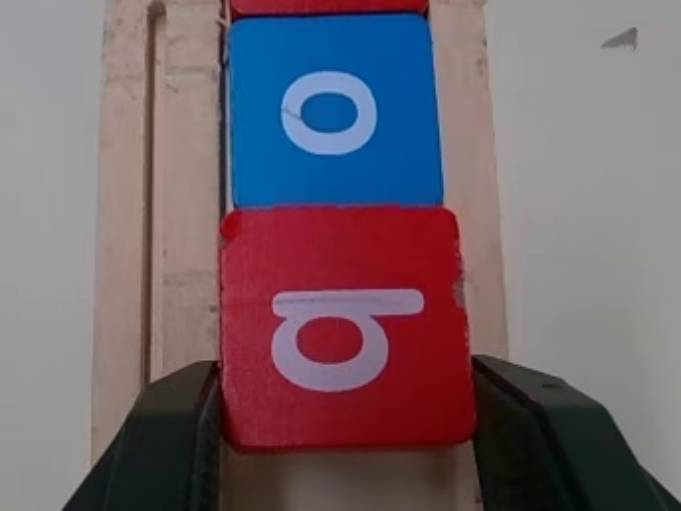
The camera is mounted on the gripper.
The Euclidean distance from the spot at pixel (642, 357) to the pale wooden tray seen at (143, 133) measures 8.3 cm.
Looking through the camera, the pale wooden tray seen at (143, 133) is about 11.9 cm away.
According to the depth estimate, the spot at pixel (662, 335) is 12.4 cm from the camera.
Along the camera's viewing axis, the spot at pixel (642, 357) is 12.3 cm out.
